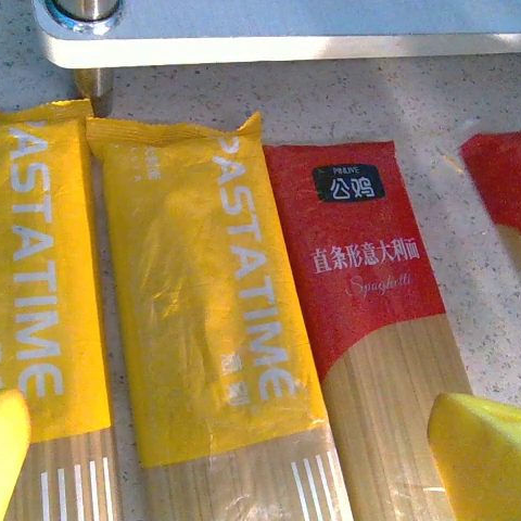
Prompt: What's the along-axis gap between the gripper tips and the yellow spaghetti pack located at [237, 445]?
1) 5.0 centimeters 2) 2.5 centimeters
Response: 1

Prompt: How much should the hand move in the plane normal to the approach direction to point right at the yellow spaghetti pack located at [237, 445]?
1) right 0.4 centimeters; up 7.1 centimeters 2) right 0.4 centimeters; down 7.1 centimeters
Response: 2

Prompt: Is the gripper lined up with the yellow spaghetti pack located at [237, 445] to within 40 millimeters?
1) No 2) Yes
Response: 1

